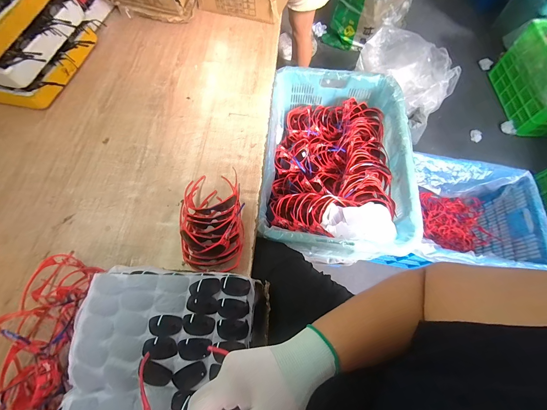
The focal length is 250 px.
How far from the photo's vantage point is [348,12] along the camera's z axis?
192.0 cm

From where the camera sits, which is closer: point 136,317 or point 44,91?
point 136,317

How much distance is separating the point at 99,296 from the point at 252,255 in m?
0.31

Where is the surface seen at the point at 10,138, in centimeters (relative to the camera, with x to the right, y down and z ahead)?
(-79.1, -20.1, 73.4)

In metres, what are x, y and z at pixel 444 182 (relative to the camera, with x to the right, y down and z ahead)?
(0.853, -0.111, 1.232)

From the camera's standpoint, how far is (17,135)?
0.74m

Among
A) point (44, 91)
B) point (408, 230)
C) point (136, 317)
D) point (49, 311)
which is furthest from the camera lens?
point (44, 91)

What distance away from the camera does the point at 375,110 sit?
0.95 meters

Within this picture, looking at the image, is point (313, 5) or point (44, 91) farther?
point (313, 5)

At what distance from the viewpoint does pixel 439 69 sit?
134.7 centimetres

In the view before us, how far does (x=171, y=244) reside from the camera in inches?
23.93

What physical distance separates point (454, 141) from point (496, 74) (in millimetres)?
747

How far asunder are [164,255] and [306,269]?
1.127 feet

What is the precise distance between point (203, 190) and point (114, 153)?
296 mm

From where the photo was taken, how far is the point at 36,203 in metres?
0.65

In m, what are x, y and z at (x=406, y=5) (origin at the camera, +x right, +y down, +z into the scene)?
(0.996, -1.503, 1.851)

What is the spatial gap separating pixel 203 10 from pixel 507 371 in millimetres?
1333

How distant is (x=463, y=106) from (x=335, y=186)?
5.242 ft

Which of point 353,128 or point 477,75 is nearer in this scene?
point 353,128

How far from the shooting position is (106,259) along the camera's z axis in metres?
0.59

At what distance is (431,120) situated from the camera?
5.843 ft

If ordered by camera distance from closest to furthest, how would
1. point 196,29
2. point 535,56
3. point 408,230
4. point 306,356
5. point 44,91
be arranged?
point 306,356, point 408,230, point 44,91, point 196,29, point 535,56

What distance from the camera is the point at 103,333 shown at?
416 millimetres
